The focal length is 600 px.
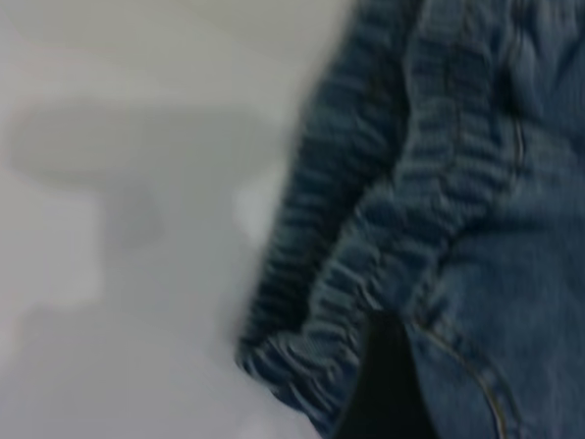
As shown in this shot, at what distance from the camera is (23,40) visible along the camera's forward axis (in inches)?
8.33

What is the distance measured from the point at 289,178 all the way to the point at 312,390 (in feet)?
0.272

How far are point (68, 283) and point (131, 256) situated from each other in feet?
0.077

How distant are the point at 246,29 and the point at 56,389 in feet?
0.499

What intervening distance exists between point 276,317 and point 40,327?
8.6 cm

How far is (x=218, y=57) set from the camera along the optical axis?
0.231 metres

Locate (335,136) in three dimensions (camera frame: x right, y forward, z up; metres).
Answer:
(0.017, 0.239, 0.033)

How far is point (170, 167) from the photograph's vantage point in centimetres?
22.8

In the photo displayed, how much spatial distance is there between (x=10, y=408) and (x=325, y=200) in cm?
13.8

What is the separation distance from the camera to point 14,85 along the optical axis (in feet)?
0.695

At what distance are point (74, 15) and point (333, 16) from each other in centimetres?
9.7

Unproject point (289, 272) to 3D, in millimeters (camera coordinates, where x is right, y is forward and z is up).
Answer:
(-1, 239, -21)

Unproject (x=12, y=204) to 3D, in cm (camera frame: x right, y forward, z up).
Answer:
(-9.8, 21.4, 0.5)

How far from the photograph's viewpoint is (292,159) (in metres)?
0.240

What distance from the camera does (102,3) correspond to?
0.718 feet

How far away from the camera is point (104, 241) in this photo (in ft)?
0.734

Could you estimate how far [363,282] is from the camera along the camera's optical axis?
9.03 inches

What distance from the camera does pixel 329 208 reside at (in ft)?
0.781
